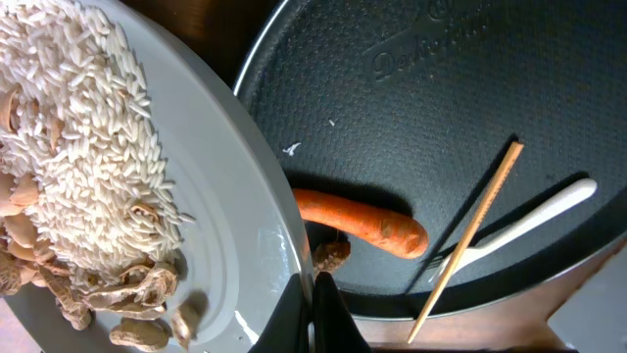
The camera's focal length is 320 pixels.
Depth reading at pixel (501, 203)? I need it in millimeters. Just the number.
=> 269
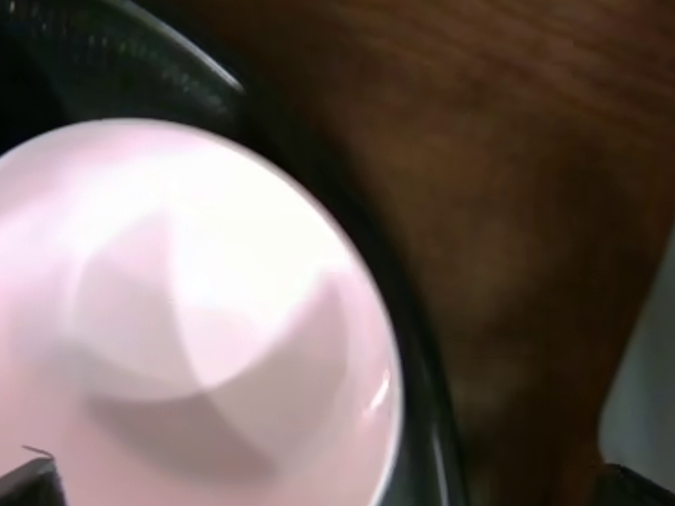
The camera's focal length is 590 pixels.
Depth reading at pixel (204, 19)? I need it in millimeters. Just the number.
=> 173
